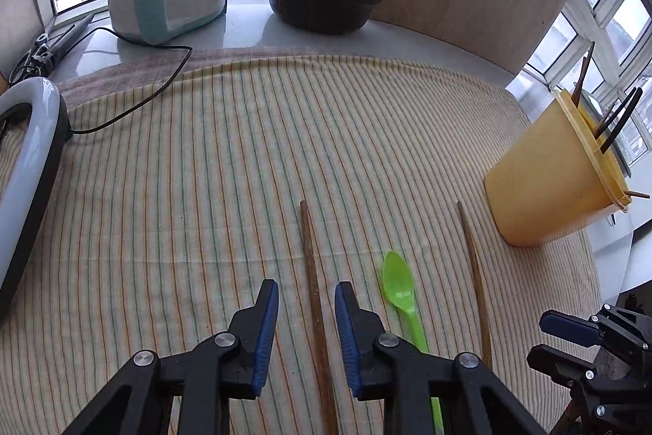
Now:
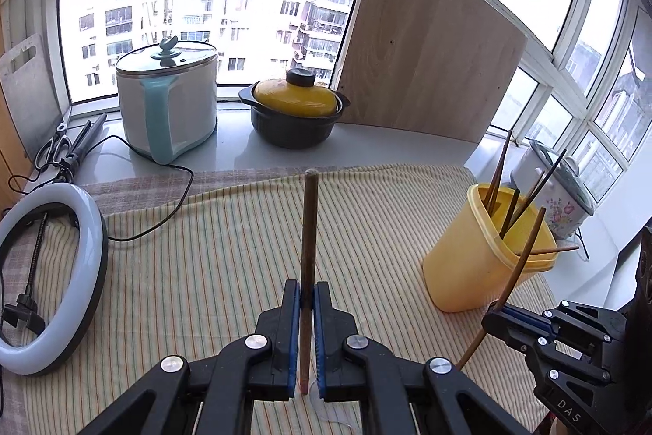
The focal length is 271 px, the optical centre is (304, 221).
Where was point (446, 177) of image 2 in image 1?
[493, 94]
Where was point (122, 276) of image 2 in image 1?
[82, 179]
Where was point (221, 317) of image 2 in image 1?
[219, 231]
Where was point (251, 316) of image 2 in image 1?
[266, 226]
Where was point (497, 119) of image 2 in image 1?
[533, 58]
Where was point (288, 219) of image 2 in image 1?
[319, 101]
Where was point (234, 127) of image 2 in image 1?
[247, 11]
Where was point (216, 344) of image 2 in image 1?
[210, 275]
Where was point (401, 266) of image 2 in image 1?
[462, 178]
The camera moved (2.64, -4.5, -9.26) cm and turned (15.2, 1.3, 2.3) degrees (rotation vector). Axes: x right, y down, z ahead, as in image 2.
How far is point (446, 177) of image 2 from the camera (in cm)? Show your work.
In image 1: (493, 94)
Lens distortion: too large to triangulate
Estimated depth ~ 50.5 cm
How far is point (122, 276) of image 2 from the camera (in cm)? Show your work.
In image 1: (82, 179)
Lens distortion: too large to triangulate
Estimated depth ~ 24.8 cm
